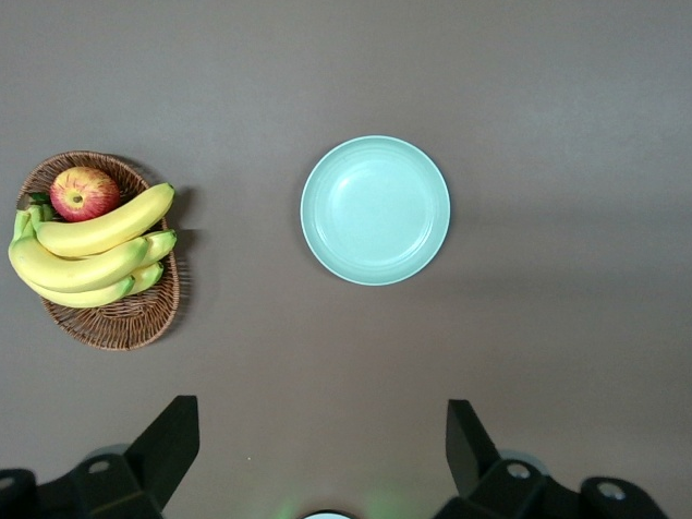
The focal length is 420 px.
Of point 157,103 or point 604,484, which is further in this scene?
point 157,103

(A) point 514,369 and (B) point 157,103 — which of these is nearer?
(B) point 157,103

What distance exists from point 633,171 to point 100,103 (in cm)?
72.4

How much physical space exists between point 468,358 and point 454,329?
49mm

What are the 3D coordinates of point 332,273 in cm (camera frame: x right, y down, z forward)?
(-1.8, 1.9, 60.5)

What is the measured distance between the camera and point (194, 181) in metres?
0.587

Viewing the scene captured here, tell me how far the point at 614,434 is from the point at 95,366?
80.6 cm

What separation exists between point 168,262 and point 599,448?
0.703m

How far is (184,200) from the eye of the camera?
593 mm

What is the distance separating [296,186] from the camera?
58.3 cm

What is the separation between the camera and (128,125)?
1.885 feet

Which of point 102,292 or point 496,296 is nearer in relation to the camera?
point 102,292

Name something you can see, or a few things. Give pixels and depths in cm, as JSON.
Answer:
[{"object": "pale green plate", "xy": [374, 210], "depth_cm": 58.0}, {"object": "wicker basket", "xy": [118, 320], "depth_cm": 62.3}]

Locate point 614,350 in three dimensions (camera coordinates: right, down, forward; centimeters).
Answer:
(39.4, 13.4, 61.0)

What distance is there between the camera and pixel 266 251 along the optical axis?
23.74 inches

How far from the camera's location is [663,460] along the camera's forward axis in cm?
64.0

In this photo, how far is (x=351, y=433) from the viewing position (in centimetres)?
65.6

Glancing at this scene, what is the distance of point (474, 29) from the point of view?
536 millimetres
